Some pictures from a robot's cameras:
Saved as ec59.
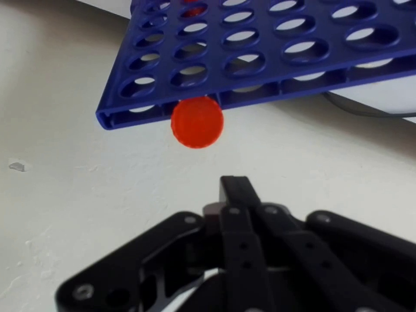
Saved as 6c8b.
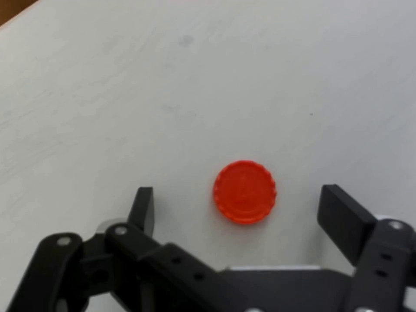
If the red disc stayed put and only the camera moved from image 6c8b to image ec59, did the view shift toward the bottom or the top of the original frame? the bottom
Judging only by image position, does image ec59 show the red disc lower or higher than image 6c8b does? higher
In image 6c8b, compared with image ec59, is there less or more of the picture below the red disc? less
